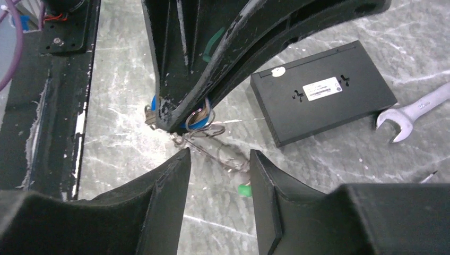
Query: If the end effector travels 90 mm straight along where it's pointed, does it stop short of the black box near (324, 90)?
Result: Yep
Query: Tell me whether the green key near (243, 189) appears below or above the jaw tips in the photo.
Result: Below
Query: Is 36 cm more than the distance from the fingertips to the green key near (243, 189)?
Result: Yep
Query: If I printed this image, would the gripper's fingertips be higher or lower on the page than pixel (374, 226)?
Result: Higher
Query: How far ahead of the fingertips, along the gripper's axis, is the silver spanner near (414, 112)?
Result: 12.4 cm
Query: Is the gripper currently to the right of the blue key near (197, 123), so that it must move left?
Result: Yep
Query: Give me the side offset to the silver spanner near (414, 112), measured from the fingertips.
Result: Right: 24.6 cm
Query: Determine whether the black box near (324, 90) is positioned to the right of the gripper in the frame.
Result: Yep
